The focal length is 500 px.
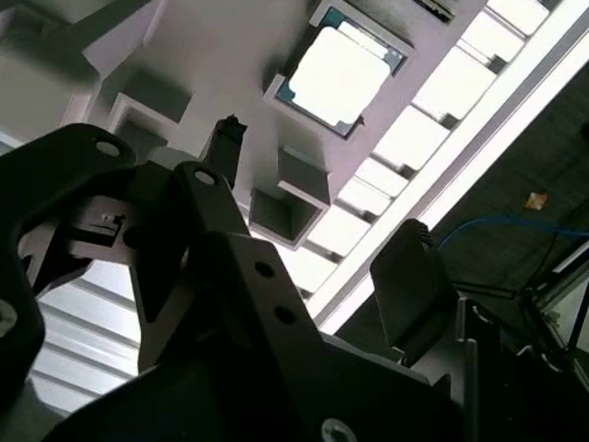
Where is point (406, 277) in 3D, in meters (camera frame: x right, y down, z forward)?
(0.032, 0.016, 0.145)

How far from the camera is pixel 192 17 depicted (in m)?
0.262

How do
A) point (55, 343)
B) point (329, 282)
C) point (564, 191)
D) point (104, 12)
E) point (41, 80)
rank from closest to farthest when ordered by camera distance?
point (41, 80) < point (104, 12) < point (329, 282) < point (55, 343) < point (564, 191)

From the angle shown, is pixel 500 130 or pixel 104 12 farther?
pixel 500 130

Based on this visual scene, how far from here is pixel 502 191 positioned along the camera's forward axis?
1.270m

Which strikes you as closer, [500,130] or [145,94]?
[145,94]

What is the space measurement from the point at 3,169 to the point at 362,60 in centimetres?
20.8

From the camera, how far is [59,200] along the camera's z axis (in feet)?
0.289

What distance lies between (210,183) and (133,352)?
33.2cm

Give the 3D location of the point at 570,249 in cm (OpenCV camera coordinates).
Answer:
(60.4, 6.3, 111.3)

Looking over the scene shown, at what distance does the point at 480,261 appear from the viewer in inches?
54.74

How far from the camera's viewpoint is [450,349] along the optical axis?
0.117 m

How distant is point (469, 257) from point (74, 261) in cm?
138.3

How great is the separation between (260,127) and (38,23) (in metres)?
0.129

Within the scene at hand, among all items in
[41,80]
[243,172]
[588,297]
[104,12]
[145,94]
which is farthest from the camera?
[588,297]

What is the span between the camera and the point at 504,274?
4.639 ft

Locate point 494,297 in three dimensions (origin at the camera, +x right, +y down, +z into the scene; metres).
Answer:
(0.537, 0.208, 1.364)

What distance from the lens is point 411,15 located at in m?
0.262

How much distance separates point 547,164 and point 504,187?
109 millimetres

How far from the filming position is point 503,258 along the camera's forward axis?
1.384m

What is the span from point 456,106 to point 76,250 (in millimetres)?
249

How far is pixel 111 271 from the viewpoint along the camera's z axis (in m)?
0.361
